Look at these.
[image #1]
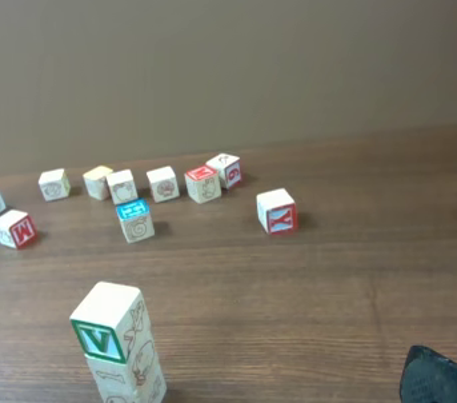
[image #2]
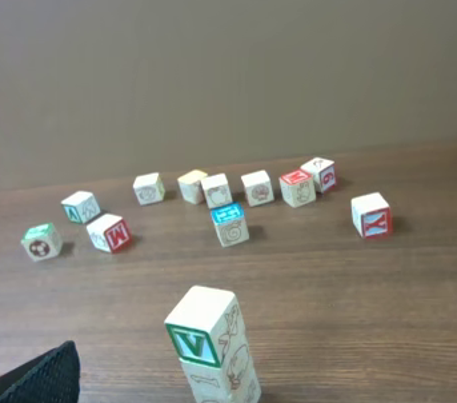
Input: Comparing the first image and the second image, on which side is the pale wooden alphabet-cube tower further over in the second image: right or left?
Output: right
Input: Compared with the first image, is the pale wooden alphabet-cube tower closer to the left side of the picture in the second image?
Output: no
